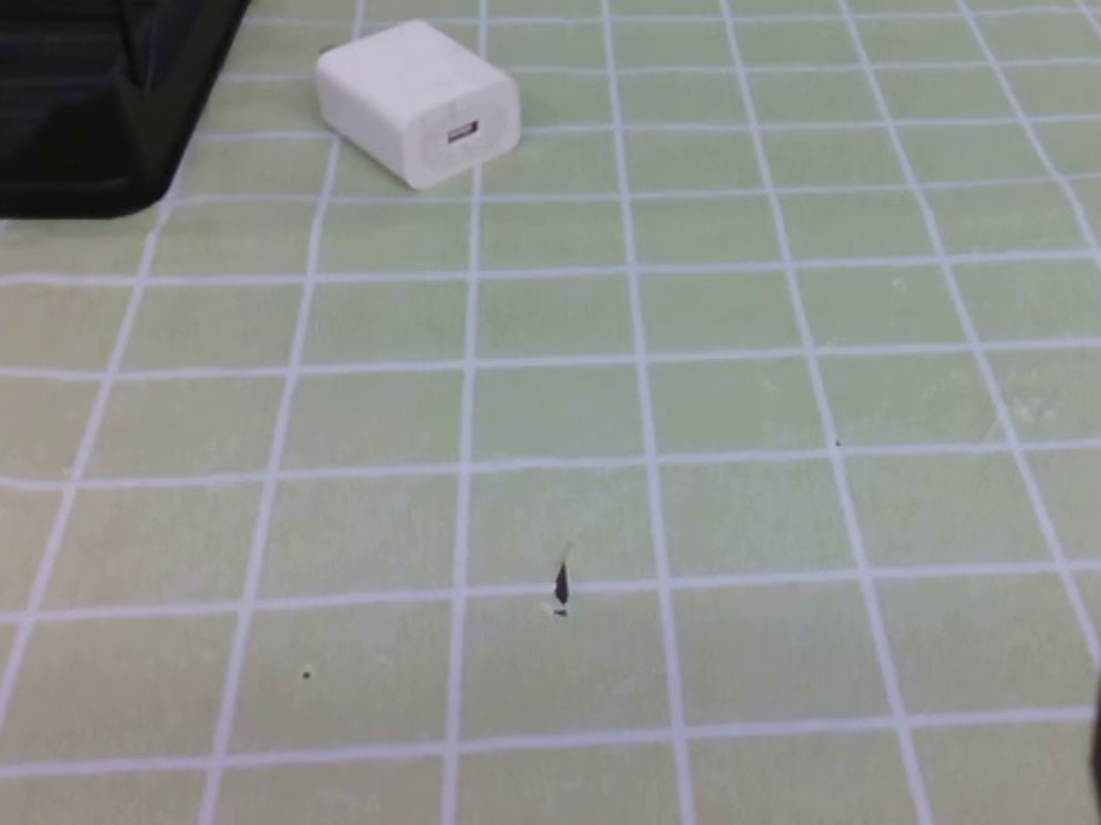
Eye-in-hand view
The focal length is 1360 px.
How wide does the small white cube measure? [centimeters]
around 6.3 cm

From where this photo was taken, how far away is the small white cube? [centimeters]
around 44.3 cm

